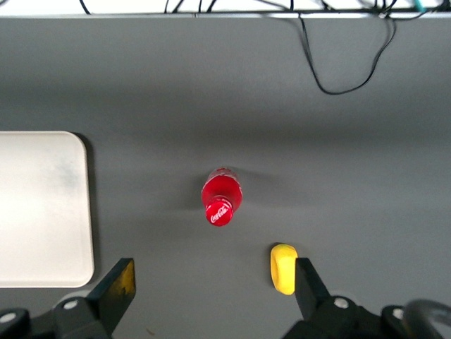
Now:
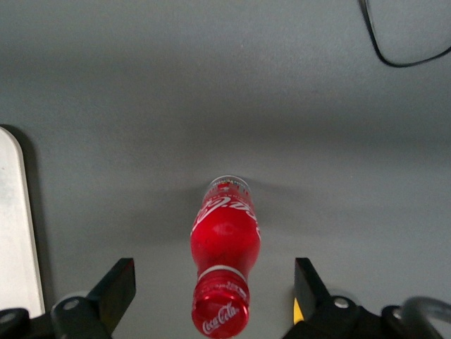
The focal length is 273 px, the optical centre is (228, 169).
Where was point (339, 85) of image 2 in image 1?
[295, 106]
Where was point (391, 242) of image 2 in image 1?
[336, 212]
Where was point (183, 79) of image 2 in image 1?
[194, 102]
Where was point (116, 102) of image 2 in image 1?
[150, 117]
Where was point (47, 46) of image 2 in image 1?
[106, 82]
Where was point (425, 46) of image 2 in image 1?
[349, 82]
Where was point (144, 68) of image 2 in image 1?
[168, 95]
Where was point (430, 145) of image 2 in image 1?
[358, 145]
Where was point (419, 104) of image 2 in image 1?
[348, 118]
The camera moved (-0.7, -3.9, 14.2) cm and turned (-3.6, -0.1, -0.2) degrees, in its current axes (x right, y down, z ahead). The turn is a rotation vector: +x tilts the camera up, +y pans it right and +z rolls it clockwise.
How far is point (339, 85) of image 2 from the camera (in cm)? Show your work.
Same point in image 1: (295, 106)
Lens distortion: small
Without the rotation = (295, 106) rotated by (3.6, 0.1, 0.2) degrees = (297, 88)
Parallax in x = 297 − 339 = -42 px
Pixels from centre = 297 − 228 = 69 px
Depth = (focal length × move right − pixels from centre × move ahead) / parallax = (273 × (-0.7) − 69 × 14.2) / (-42) = (-191.1 − 979.8) / (-42) = -1170.9 / (-42) = 27.9 cm
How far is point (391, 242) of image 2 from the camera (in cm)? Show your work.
Same point in image 1: (336, 212)
Lens distortion: small
Without the rotation = (336, 212) rotated by (3.6, 0.1, 0.2) degrees = (336, 195)
Parallax in x = 336 − 391 = -55 px
Pixels from centre = 336 − 228 = 108 px
Depth = (focal length × move right − pixels from centre × move ahead) / parallax = (273 × (-0.7) − 108 × 14.2) / (-55) = (-191.1 − 1533.6) / (-55) = -1724.7 / (-55) = 31.4 cm
